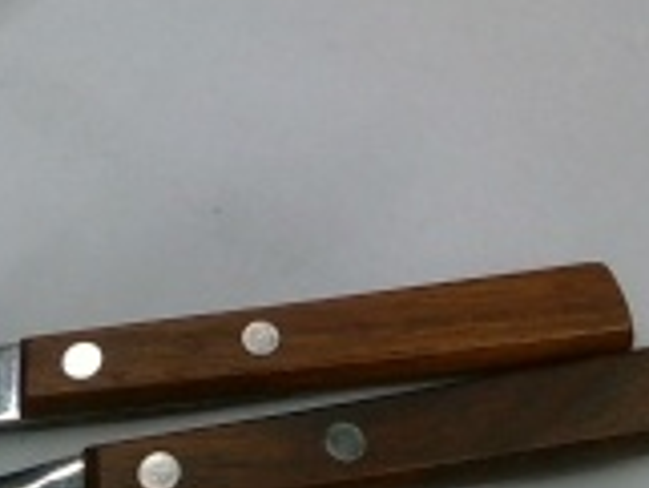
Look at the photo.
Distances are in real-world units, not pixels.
Input: Determine the distance from point (135, 352) to point (360, 94).
Output: 3.1 in
Input: So how far is point (393, 98) from point (30, 336)?
Output: 3.5 in
Input: Which of these two is further from the camera: point (143, 308), point (360, 94)?
Output: Point (360, 94)
Input: How far is point (578, 308) from me, looking through this camera?
Output: 5.7 in
Input: How far is point (393, 98) from where the picture was taken?
Output: 7.3 in
Input: what depth is point (135, 352) at
Output: 5.3 in
